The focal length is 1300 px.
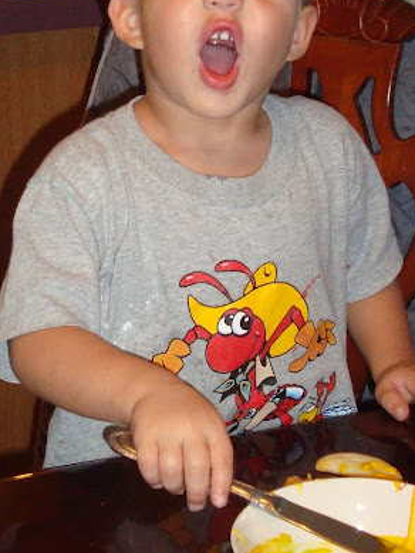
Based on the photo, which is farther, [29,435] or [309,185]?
[29,435]

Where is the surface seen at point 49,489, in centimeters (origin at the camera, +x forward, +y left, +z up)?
(81, 10, -13)

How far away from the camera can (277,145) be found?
1230mm

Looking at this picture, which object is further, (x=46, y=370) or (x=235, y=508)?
(x=46, y=370)

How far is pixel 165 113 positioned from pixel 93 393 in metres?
0.33

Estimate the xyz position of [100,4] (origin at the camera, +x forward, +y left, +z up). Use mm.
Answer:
(2028, 169, 428)

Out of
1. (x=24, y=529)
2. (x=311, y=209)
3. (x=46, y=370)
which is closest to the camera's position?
(x=24, y=529)

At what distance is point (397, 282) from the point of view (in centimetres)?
130

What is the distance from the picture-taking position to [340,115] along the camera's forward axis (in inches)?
50.4

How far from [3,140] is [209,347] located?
3.62ft

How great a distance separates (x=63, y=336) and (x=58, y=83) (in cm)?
123

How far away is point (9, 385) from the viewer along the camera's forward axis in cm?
230

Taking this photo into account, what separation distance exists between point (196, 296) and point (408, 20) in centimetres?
42

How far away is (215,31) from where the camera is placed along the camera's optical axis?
1077 millimetres

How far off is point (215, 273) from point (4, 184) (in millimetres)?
1100

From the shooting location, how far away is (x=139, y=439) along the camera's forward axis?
2.70 ft

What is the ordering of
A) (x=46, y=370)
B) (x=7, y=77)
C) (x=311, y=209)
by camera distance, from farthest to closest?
(x=7, y=77)
(x=311, y=209)
(x=46, y=370)

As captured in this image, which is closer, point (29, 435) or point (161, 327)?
point (161, 327)

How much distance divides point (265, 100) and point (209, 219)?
161 mm

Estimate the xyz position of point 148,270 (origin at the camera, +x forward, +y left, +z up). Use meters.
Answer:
(1.15, 0.05, 0.01)

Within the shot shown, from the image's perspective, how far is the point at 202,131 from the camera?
46.6 inches

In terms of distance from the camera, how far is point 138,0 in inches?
45.3

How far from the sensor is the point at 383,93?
4.53 feet
